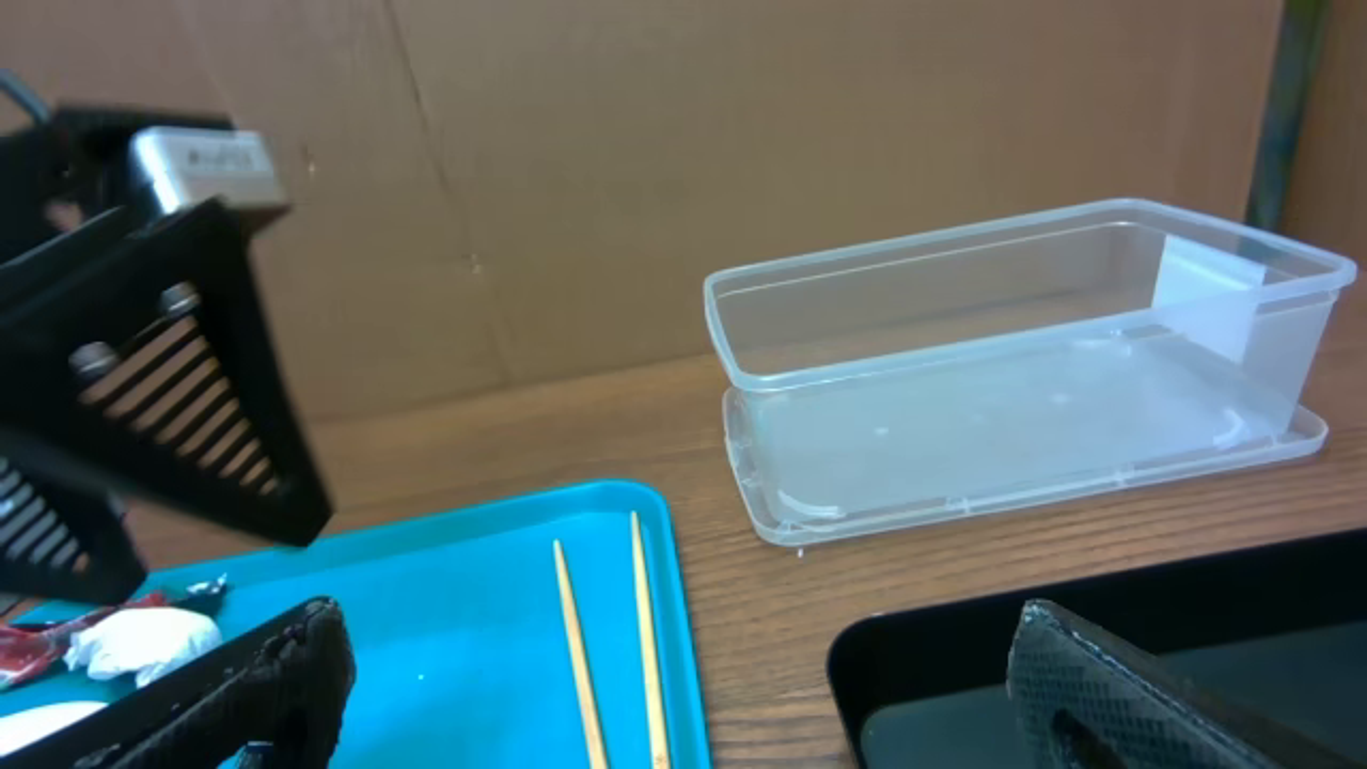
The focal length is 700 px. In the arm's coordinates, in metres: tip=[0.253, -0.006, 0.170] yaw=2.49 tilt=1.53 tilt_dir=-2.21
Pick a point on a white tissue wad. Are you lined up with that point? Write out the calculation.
White tissue wad: at (144, 641)
Spot straight below the gripper: below the image
Gap right in the image ≈ -0.304 m
Gap up in the image ≈ 0.182 m
Image right, in the arm's axes = (cos(yaw), sin(yaw)) = (cos(2.49), sin(2.49)) = (-0.795, 0.606)
Image up, in the arm's axes = (-sin(yaw), cos(yaw)) = (-0.606, -0.795)
Move = gap right · image right + gap up · image up = -0.304 · (-0.795, 0.606) + 0.182 · (-0.606, -0.795) = (0.131, -0.329) m
Goal = tip + move = (0.253, -0.006) + (0.131, -0.329) = (0.384, -0.335) m
Distance to move = √(0.131² + (-0.329)²) = 0.354 m
Lined up (within 0.02 m)? 0.354 ≥ 0.02, so no
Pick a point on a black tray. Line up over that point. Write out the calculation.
Black tray: at (1261, 605)
Spot straight below the gripper: below the image
Gap right in the image ≈ 0.207 m
Gap up in the image ≈ 0.138 m
Image right, in the arm's axes = (cos(yaw), sin(yaw)) = (cos(2.49), sin(2.49)) = (-0.795, 0.606)
Image up, in the arm's axes = (-sin(yaw), cos(yaw)) = (-0.606, -0.795)
Move = gap right · image right + gap up · image up = 0.207 · (-0.795, 0.606) + 0.138 · (-0.606, -0.795) = (-0.248, 0.016) m
Goal = tip + move = (0.253, -0.006) + (-0.248, 0.016) = (0.005, 0.010) m
Distance to move = √((-0.248)² + 0.016²) = 0.249 m
Already lined up (within 0.02 m)? 0.249 ≥ 0.02, so no
